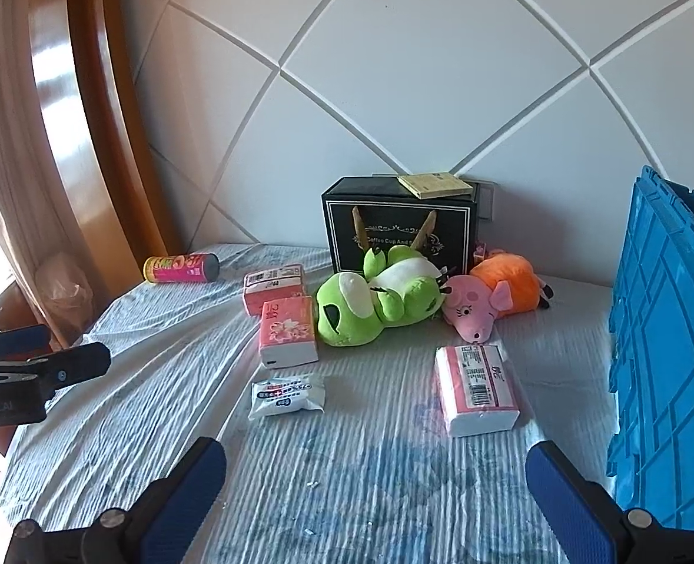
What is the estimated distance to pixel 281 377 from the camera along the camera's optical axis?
52.1cm

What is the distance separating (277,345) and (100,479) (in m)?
0.369

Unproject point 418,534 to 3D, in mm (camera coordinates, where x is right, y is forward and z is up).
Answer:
(75, 315, -269)

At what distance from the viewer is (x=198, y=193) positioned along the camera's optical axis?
3.136 ft

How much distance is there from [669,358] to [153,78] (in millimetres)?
1161

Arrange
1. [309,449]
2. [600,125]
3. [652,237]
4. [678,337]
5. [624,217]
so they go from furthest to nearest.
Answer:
1. [624,217]
2. [600,125]
3. [309,449]
4. [652,237]
5. [678,337]

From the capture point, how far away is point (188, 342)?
2.133 feet

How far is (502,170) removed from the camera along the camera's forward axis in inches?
24.67

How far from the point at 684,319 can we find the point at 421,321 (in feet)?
1.461

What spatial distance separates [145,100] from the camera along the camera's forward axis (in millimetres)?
828

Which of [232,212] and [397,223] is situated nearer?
[397,223]

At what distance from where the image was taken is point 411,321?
555mm

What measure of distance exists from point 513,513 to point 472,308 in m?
0.312

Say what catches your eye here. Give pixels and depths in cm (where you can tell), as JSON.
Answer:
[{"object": "green frog plush", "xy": [374, 304], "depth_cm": 54.6}, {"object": "tall blue plastic crate", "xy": [686, 387]}, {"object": "small white wipes packet", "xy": [288, 395], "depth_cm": 47.9}, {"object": "pink-and-white tissue pack", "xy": [477, 390], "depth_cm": 40.8}]

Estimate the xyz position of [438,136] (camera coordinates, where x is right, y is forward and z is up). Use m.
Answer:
(0.169, 0.644, 0.285)

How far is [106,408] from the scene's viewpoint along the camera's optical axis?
529mm

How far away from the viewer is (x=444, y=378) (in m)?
0.444

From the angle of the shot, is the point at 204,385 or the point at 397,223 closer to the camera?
the point at 204,385
